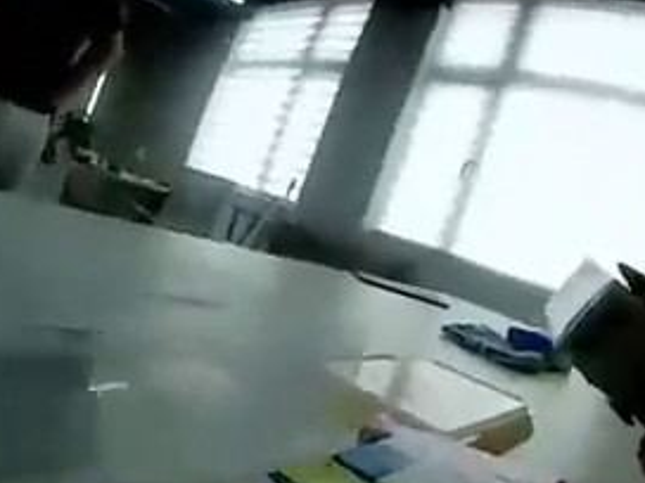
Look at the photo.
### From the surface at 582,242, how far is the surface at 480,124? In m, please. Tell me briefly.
The surface at 582,242 and the surface at 480,124 are 0.87m apart.

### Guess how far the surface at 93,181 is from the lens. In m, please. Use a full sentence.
From the viewpoint of this photo, the surface at 93,181 is 3.44m away.

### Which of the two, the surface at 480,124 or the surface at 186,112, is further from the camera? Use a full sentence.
Ranking the surface at 480,124 and the surface at 186,112 by depth, the farther comes out as the surface at 186,112.

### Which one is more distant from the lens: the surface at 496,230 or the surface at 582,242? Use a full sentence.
When the surface at 496,230 and the surface at 582,242 are compared by camera distance, the farther is the surface at 496,230.

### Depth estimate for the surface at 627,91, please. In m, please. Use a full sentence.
The range from the camera to the surface at 627,91 is 2.00m.

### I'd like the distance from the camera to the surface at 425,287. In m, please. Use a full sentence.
The camera sees the surface at 425,287 at a depth of 2.55m.

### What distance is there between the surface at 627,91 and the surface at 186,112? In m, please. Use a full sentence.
The 3D distance between the surface at 627,91 and the surface at 186,112 comes to 3.67m.

